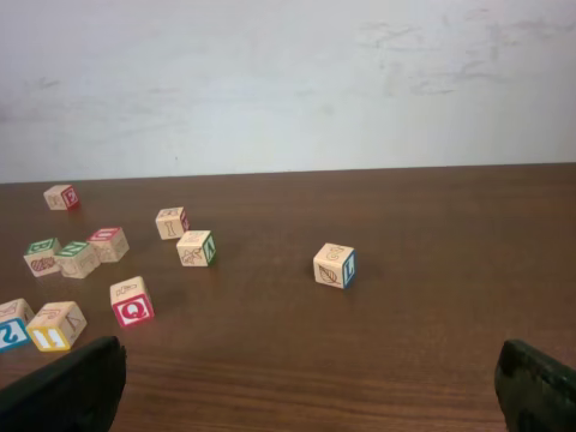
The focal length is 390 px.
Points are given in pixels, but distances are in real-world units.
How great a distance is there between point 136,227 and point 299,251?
244mm

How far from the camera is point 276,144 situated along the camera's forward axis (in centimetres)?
63.0

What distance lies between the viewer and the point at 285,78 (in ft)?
1.881

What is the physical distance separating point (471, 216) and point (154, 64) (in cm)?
50.4

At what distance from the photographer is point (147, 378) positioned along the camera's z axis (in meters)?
0.314

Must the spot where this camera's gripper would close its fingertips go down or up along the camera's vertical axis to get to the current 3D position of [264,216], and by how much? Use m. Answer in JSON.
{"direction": "up", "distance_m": 0.034}

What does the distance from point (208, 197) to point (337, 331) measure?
341 mm

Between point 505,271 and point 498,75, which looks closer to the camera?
point 505,271

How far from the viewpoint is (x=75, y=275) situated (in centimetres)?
45.1

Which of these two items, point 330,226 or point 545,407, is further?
point 330,226

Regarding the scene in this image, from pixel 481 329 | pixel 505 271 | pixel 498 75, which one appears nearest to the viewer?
pixel 481 329

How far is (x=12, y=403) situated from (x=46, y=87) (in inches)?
28.75

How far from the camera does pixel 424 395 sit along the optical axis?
0.265 m

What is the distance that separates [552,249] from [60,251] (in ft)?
1.744

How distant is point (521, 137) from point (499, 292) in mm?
316

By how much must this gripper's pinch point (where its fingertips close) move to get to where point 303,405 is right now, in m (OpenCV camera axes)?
(0.006, 0.098, 0.179)

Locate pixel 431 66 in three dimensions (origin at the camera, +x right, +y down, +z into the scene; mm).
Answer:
(198, -206, 524)

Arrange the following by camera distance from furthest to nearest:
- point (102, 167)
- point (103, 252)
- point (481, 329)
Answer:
point (102, 167) → point (103, 252) → point (481, 329)

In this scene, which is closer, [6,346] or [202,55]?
[6,346]

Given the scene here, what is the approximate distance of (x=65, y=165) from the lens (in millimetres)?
730

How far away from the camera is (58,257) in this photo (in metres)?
0.443

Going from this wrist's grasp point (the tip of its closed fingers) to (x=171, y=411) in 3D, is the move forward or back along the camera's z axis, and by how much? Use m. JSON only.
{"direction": "forward", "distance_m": 0.191}

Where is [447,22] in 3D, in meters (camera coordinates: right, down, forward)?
(0.207, -0.252, 0.491)

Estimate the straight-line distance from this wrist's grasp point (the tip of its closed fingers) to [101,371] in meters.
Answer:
0.046

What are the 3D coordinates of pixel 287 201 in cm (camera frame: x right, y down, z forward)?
(0.0, -2.1, 55.3)

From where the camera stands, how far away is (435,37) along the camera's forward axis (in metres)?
0.504

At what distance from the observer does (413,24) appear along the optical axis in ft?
1.644
